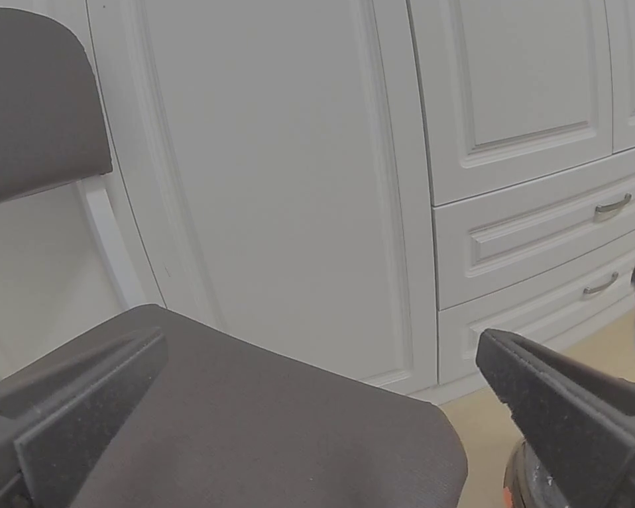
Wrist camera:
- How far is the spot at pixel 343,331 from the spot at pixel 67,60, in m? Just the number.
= 0.516
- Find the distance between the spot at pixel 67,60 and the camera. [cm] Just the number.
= 28.0
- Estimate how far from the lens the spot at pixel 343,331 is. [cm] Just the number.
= 54.1
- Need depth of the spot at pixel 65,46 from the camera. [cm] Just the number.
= 27.4
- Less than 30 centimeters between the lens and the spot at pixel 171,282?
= No.
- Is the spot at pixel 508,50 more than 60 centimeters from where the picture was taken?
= No.
